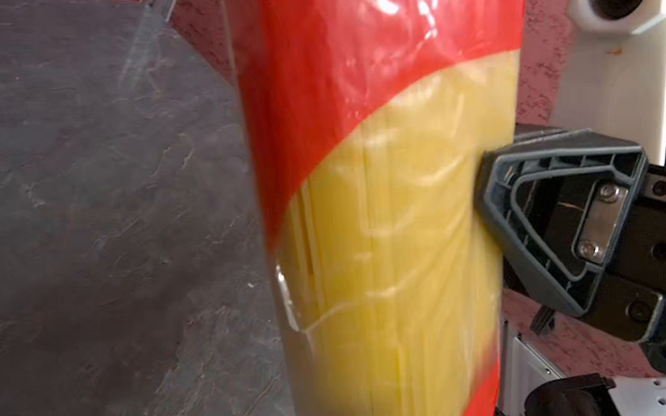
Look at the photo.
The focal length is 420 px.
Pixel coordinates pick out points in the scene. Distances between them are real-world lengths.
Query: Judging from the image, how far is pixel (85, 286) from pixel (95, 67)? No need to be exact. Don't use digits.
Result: thirty centimetres
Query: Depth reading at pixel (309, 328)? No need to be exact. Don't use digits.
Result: eleven centimetres
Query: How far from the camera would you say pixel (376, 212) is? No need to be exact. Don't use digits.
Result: ten centimetres
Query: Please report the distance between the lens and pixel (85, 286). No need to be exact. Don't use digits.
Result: thirty-four centimetres
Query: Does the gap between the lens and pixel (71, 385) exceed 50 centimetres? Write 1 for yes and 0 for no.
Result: 0
